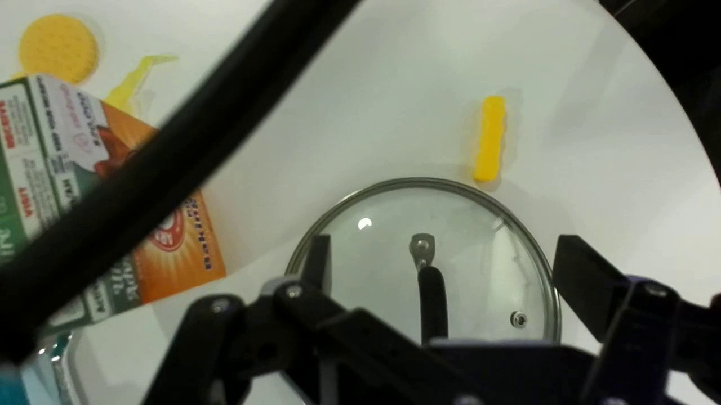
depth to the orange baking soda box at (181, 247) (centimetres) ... 20.4
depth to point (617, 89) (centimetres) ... 26.9
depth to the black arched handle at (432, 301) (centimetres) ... 19.7
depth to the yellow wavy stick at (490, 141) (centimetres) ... 25.9
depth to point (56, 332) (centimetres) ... 13.9
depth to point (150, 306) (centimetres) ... 25.8
